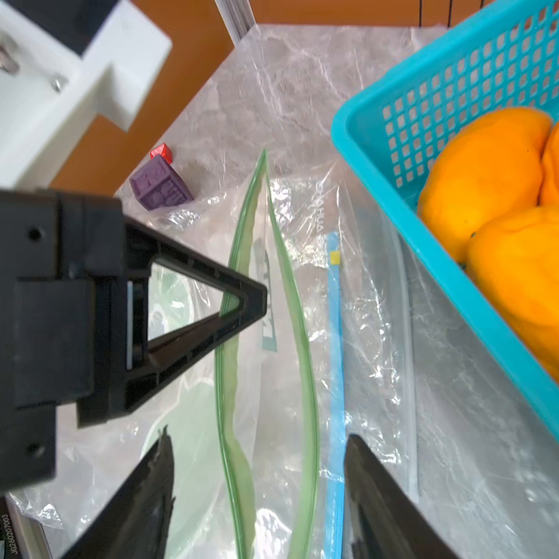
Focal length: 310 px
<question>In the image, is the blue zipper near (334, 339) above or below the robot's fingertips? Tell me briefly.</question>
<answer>In the image, the blue zipper near (334, 339) is above the robot's fingertips.</answer>
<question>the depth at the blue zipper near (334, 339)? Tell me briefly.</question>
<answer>Looks like 28.2 cm.</answer>
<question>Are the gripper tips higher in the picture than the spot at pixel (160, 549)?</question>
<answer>Yes.</answer>
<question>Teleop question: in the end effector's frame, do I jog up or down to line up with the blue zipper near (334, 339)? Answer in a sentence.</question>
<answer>The gripper should go down.</answer>
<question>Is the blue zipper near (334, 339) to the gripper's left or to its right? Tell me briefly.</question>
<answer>Looks like right.</answer>
